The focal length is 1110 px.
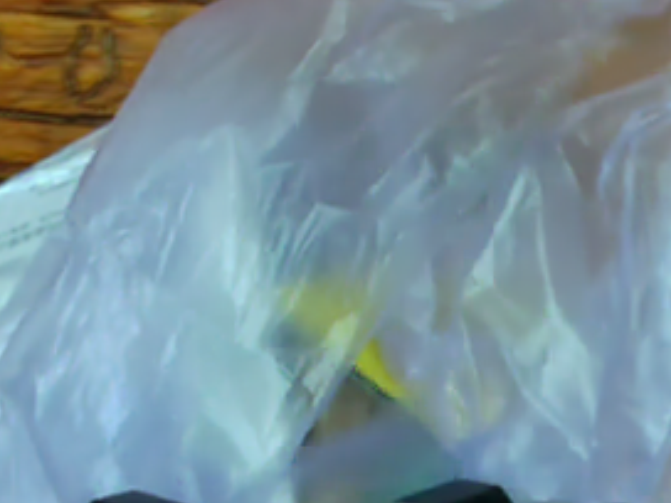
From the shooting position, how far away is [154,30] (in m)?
0.377

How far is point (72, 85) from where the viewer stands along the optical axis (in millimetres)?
378

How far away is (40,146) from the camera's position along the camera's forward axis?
378 mm

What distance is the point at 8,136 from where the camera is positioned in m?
0.379
